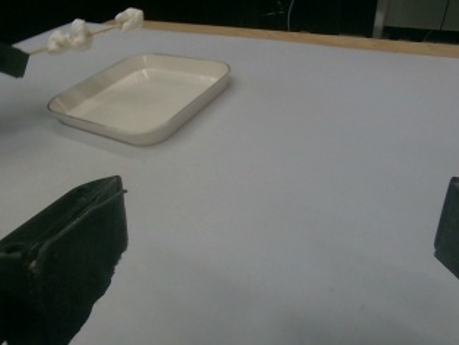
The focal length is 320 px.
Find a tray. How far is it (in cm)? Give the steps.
Location: (135, 101)
Opposite edges: (84, 130), (221, 61)
Apparent size = √((221 − 84)² + (130 − 61)²) = 153 px
Physical size ≈ 16.1 cm
Distance = focal length × physical size ÷ apparent size = 320 × 16.1 ÷ 153 = 33.7 cm
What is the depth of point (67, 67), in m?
0.44
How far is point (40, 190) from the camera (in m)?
0.24
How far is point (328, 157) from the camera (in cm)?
24.2
